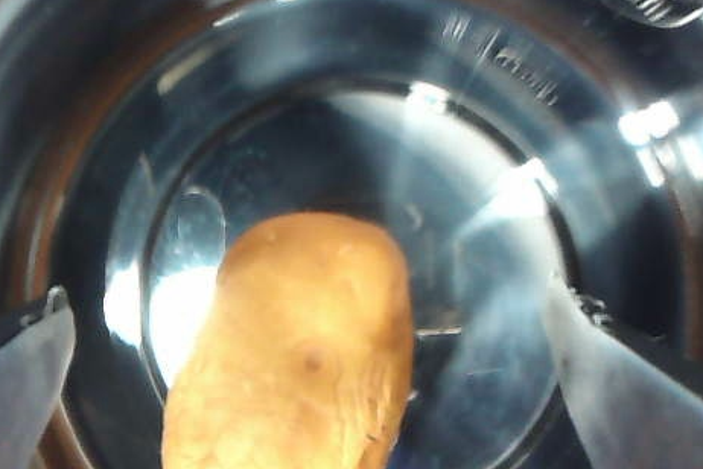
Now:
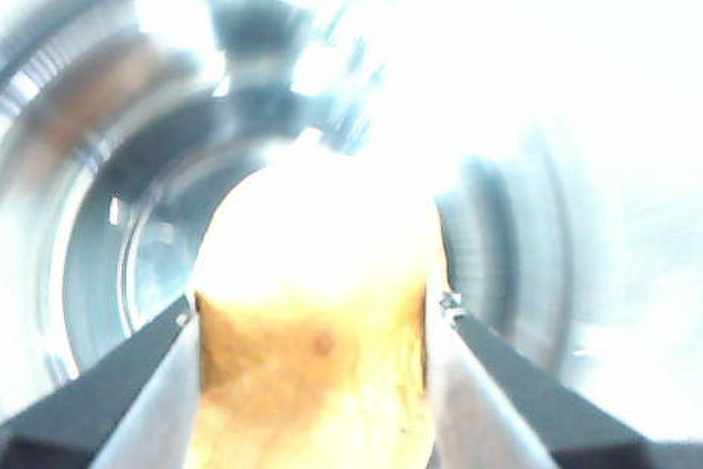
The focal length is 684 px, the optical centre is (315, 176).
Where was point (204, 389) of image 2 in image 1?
moved
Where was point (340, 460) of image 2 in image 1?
moved
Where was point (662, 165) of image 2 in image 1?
out of view
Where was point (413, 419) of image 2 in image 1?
moved
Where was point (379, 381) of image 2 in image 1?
moved
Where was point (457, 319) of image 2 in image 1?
on the gripper
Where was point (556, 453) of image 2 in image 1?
on the gripper
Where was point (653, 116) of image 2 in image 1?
out of view
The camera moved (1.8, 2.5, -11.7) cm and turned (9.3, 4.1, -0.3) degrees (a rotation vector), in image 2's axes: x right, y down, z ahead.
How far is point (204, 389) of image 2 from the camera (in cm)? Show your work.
Match in image 1: it moved, so can't triangulate
Depth ≈ 12.0 cm
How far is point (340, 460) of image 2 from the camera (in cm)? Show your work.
Match in image 1: it moved, so can't triangulate
Depth ≈ 11.6 cm
